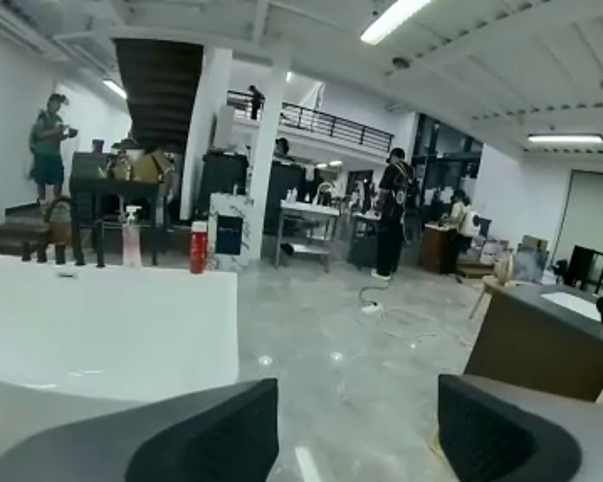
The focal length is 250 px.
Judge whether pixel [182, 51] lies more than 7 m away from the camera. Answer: Nope.
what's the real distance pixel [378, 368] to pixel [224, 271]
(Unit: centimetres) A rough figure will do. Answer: About 204 cm.
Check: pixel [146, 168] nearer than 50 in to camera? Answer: Nope.
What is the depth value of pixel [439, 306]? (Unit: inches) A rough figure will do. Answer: About 96 in.
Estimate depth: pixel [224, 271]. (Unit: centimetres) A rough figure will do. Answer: About 287 cm.
